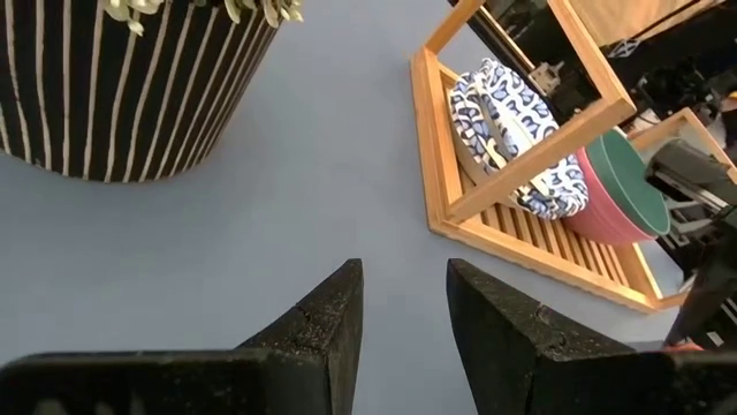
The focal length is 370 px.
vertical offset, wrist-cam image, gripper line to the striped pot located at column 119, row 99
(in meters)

0.047 up

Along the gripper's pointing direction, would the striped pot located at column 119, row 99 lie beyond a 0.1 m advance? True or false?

False.

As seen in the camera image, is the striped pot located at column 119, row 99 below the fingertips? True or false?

False.

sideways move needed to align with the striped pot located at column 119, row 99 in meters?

0.110 to the left

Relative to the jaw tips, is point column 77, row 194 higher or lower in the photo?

Higher.

